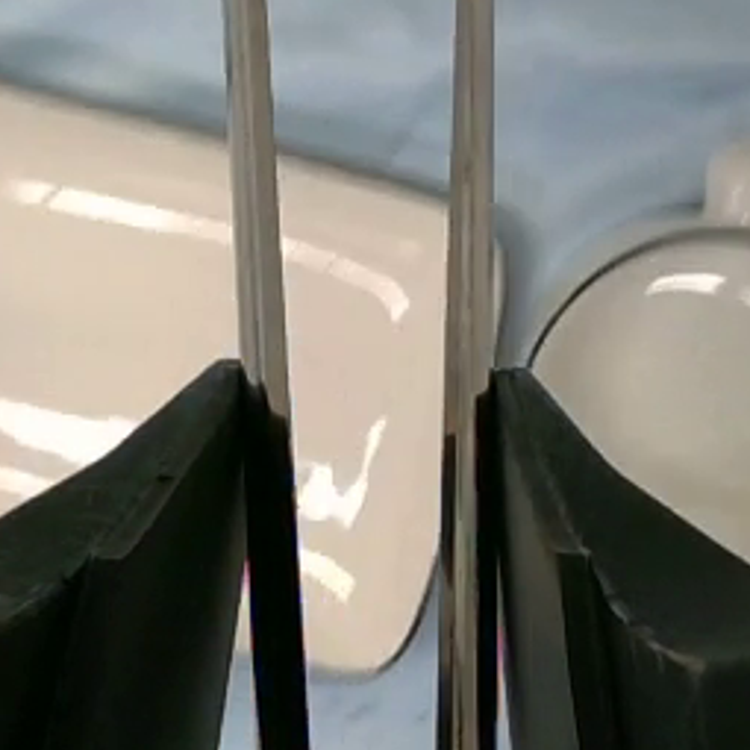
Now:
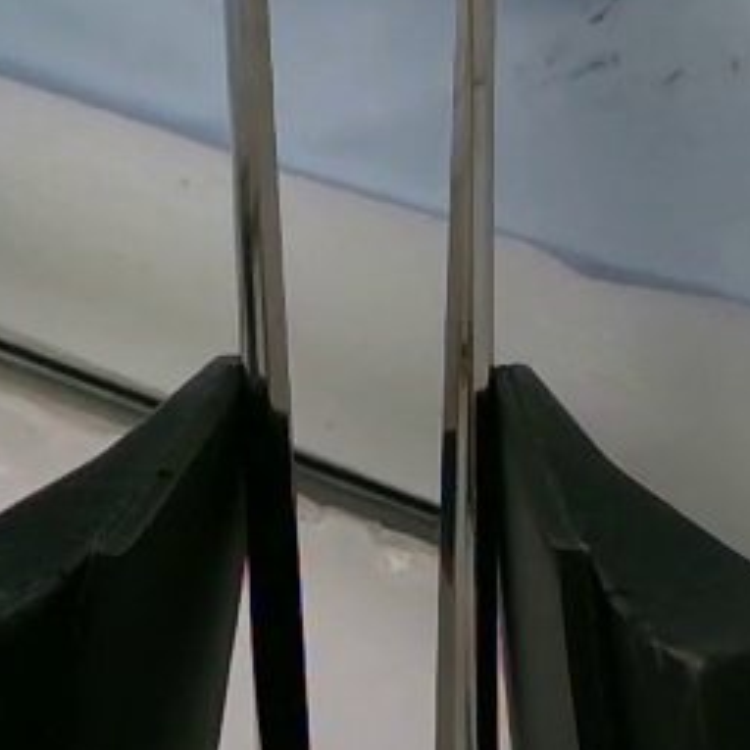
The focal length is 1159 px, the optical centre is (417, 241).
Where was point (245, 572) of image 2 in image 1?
on the gripper
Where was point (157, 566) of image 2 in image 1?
on the gripper
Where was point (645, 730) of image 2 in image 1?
on the gripper
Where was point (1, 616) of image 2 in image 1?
on the gripper
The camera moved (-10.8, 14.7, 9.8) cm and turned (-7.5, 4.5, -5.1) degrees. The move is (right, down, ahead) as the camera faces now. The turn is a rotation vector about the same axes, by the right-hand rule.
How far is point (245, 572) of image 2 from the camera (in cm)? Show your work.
Match in image 1: it moves with the camera, so can't triangulate
Estimated depth ≈ 13.9 cm
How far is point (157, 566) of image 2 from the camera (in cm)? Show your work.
Match in image 1: it moves with the camera, so can't triangulate
Estimated depth ≈ 9.5 cm
